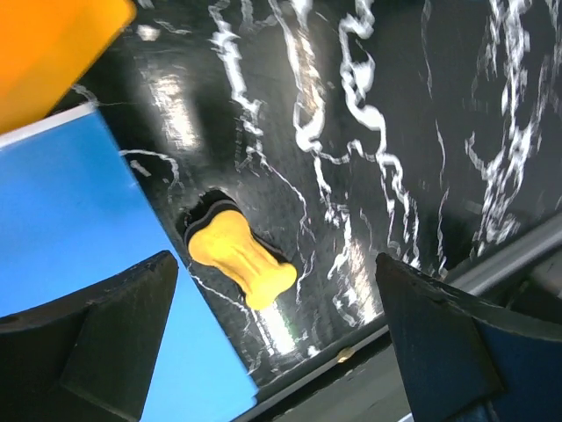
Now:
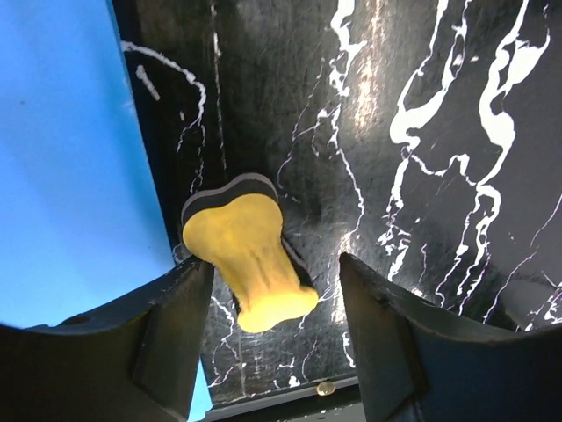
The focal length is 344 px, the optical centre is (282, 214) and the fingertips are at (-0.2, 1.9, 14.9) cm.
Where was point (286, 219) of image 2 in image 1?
[253, 223]
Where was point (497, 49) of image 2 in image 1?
[340, 73]
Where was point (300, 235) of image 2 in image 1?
[269, 231]
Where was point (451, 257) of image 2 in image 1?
[385, 212]
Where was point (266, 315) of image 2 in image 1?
[264, 293]
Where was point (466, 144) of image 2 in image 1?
[353, 134]
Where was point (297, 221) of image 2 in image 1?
[262, 222]
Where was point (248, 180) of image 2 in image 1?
[218, 205]
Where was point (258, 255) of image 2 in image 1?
[242, 250]
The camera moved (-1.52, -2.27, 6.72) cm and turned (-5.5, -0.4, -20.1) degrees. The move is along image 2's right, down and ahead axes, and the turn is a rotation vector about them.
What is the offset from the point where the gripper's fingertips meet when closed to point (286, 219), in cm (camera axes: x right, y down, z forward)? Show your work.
Same point in image 1: (253, 223)
Lens distortion: small
With the camera's turn undone = (253, 223) rotated by (5.5, 0.4, 20.1) degrees = (260, 180)
Shift in y = 180 - 219 = -39 px
Pixels from centre = 180 - 214 = -34 px
Depth = (focal length × move down - pixels from centre × move ahead) / shift = (344 × (-2.27) - (-34) × 6.72) / (-39) = (-780.88 - (-228.48)) / (-39) = -552.4 / (-39) = 14.2 cm
Right of the camera = (x - centre x) × depth / focal length = (286 - 282) × 14.2 / 344 = 0.2 cm
Down from the camera = (y - centre y) × depth / focal length = (219 - 214) × 14.2 / 344 = 0.2 cm
Offset = (right, down, depth) - fingertips = (0.2, 0.2, 14.2) - (-0.2, 1.9, 14.9) = (0.4, -1.7, -0.7) cm
Would closing now pinch that exact spot? maybe
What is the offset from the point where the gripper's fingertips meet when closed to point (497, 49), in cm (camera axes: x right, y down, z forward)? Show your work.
Same point in image 1: (340, 73)
Lens distortion: small
With the camera's turn undone = (340, 73) rotated by (5.5, 0.4, 20.1) degrees = (398, 64)
Shift in x = 398 - 497 = -99 px
Pixels from centre = 398 - 282 = 116 px
Depth = (focal length × move right - pixels from centre × move ahead) / shift = (344 × (-1.52) - 116 × 6.72) / (-99) = (-522.88 - 779.52) / (-99) = -1302.4 / (-99) = 13.2 cm
Right of the camera ≈ 8.4 cm
Down from the camera ≈ -6.4 cm
Offset = (right, down, depth) - fingertips = (8.4, -6.4, 13.2) - (-0.2, 1.9, 14.9) = (8.6, -8.3, -1.7) cm
Would closing now pinch that exact spot? no
